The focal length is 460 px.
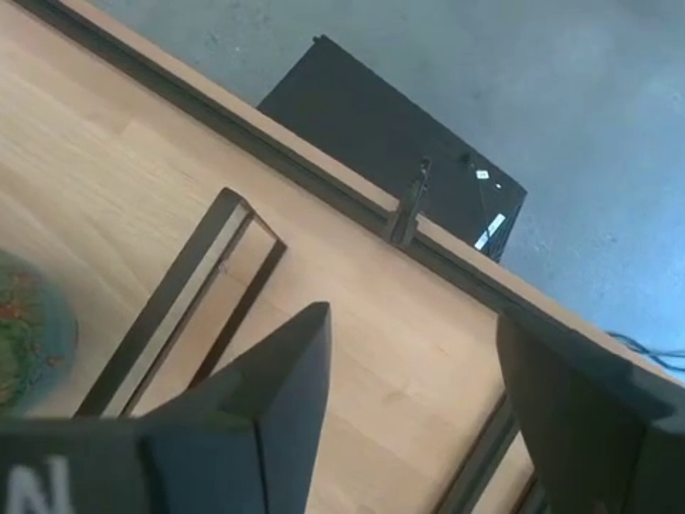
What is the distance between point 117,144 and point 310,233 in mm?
182

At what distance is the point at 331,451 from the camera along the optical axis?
0.389 metres

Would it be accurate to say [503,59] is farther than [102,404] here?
Yes

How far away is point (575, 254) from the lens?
4.295 feet

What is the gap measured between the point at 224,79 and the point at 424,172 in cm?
119.1

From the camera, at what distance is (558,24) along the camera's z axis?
140.7cm

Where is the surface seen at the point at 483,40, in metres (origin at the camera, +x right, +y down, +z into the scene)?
(0.437, -0.671, 1.402)

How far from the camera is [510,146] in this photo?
4.443 ft

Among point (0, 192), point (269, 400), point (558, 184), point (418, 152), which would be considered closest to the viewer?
point (269, 400)

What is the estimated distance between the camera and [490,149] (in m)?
1.353

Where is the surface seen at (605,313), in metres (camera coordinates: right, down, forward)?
(0.763, 0.163, 1.288)

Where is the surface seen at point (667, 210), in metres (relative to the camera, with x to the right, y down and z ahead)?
(0.976, -0.140, 1.324)

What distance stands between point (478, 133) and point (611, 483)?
1409mm

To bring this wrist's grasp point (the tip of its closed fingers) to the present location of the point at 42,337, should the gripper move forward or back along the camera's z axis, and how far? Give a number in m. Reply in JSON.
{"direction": "forward", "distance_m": 0.100}

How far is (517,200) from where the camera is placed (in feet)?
2.584

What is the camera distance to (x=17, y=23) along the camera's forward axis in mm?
446

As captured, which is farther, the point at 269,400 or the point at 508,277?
the point at 508,277

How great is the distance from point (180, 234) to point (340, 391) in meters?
0.207

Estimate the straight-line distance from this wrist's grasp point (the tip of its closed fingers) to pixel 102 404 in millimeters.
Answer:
177

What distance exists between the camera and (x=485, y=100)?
1375mm

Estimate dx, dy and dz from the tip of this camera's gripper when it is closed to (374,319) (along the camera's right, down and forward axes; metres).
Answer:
(0.012, 0.036, 0.296)

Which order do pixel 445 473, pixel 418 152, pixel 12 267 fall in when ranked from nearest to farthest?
pixel 12 267 → pixel 445 473 → pixel 418 152

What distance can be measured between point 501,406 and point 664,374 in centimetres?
16.4

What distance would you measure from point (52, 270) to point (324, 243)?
8.38 inches

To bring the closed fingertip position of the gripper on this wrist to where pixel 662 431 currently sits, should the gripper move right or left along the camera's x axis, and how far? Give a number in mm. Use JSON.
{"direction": "right", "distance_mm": 22}

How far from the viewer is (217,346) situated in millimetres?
405
